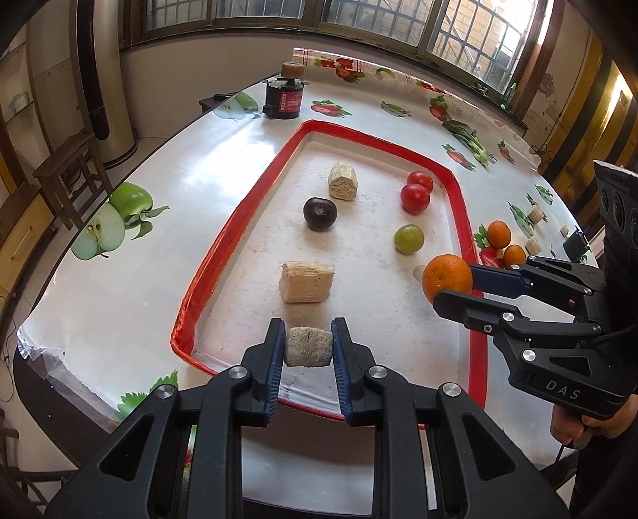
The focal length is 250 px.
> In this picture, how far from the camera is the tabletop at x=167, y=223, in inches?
approx. 7.4 in
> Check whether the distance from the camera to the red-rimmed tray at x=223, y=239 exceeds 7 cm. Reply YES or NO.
YES
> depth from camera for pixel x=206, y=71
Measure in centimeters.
approx. 109.0 cm
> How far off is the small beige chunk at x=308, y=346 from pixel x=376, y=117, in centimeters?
approx. 45.9 cm
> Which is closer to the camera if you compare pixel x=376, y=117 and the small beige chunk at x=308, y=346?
the small beige chunk at x=308, y=346
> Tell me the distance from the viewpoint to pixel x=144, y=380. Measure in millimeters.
approx. 118 mm
